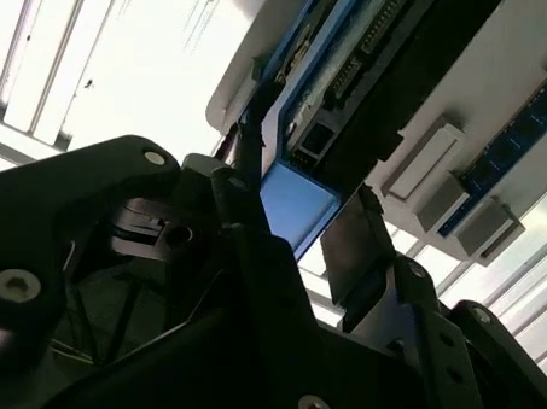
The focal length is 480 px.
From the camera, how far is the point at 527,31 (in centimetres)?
25.4

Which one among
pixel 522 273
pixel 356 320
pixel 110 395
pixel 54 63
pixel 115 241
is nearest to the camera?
pixel 110 395

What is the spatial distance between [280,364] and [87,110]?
0.837 ft

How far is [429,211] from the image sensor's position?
0.299m

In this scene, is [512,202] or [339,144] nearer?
[339,144]

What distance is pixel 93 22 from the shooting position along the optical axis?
0.845 feet

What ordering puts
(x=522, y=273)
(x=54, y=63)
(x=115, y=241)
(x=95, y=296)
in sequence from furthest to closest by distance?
(x=95, y=296) → (x=522, y=273) → (x=54, y=63) → (x=115, y=241)

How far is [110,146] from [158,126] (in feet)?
0.635

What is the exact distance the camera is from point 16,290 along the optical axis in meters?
0.062

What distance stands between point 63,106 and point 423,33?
233 millimetres

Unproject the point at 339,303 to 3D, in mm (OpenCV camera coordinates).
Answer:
(18, 27, 131)

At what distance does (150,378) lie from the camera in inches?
2.63

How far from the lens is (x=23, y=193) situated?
0.255 ft

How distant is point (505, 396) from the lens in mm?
99

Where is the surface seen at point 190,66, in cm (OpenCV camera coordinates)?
(-4.7, -7.8, 27.0)

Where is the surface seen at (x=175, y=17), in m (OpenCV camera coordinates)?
(-0.053, -0.100, 0.256)

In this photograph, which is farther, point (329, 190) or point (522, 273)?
point (522, 273)

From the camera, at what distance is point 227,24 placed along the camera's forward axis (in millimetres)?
259

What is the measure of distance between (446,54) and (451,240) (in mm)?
229

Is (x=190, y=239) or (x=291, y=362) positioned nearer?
(x=291, y=362)

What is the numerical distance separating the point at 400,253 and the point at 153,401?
0.083 meters

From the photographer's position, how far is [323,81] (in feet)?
0.416

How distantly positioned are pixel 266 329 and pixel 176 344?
0.014 metres
